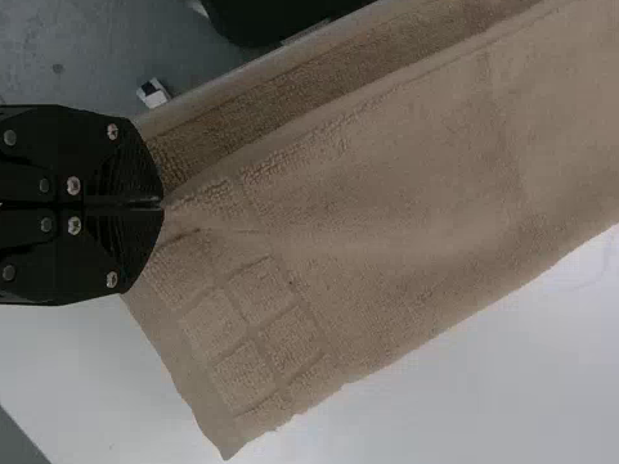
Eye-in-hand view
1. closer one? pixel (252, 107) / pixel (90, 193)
Pixel (90, 193).
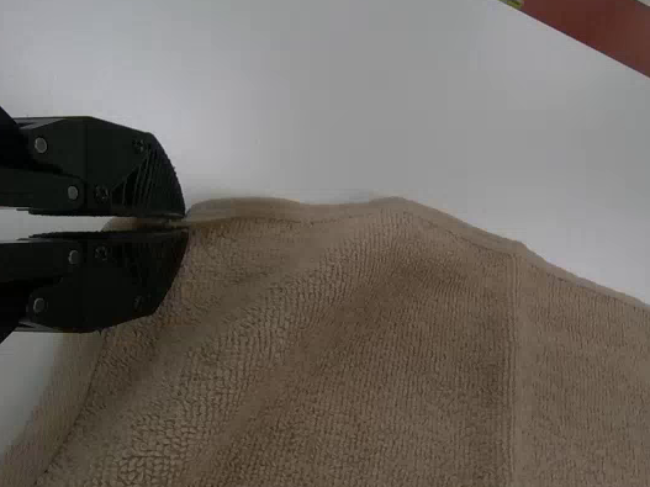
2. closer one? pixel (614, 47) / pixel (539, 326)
Pixel (539, 326).
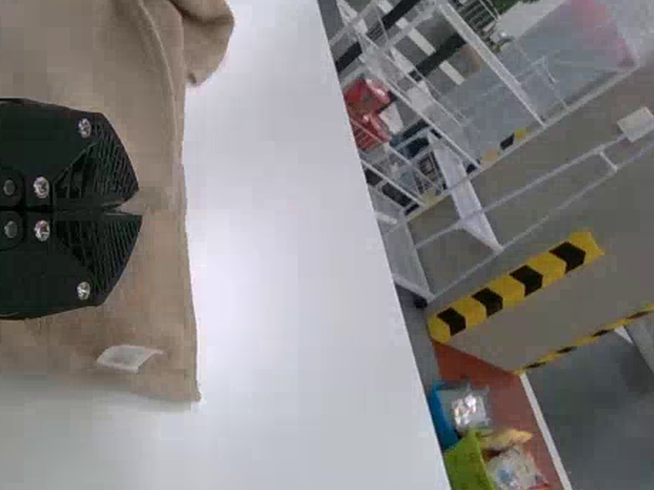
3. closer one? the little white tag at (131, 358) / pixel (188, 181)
The little white tag at (131, 358).
